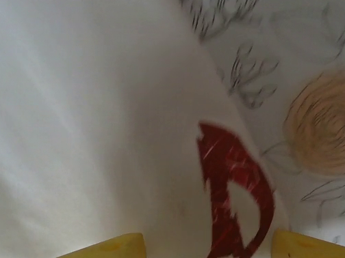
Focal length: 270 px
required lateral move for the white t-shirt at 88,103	Left
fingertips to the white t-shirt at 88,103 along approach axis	2.2 centimeters
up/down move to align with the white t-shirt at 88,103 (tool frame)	Up: 4.5 centimeters
